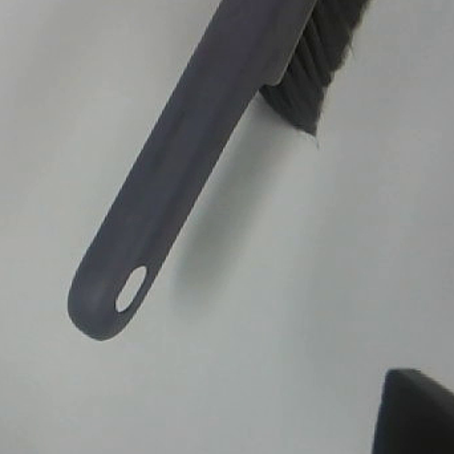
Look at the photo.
[request] how much distance between gripper fingers and the brush located at column 276, row 39
In inches, please.
[reply] 8.6 inches
